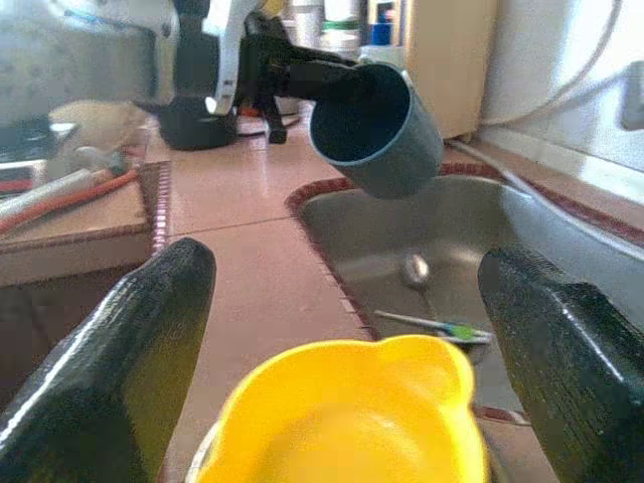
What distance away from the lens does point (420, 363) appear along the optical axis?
20.3 cm

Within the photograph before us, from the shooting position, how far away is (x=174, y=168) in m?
0.654

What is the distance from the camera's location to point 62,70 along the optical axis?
0.733ft

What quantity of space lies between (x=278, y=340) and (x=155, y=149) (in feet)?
1.917

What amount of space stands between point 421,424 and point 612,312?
0.470ft

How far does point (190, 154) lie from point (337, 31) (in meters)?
0.404

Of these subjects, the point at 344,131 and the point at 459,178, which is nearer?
the point at 344,131

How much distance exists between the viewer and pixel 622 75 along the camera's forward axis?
47.8cm

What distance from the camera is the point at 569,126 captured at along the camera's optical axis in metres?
0.554

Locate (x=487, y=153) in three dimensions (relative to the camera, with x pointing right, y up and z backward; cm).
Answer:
(26.7, 13.3, -65.4)

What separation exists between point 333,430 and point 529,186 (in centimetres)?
45.6

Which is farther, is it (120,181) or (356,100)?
(120,181)

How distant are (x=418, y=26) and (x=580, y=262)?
0.382m

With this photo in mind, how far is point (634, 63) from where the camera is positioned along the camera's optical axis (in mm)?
403

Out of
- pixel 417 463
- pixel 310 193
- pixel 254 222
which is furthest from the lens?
pixel 310 193

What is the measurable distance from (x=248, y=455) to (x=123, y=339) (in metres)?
0.139

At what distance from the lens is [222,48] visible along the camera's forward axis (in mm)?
246

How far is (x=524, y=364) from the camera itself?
3.13 inches

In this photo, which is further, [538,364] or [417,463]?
[417,463]

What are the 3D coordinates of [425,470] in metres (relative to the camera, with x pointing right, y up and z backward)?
(0.044, -0.102, -0.174)

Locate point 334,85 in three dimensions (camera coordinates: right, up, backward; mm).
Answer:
(8, 106, -283)

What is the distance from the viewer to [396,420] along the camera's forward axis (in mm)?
195

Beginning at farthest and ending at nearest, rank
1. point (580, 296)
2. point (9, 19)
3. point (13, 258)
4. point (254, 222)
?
point (13, 258) > point (254, 222) > point (9, 19) > point (580, 296)
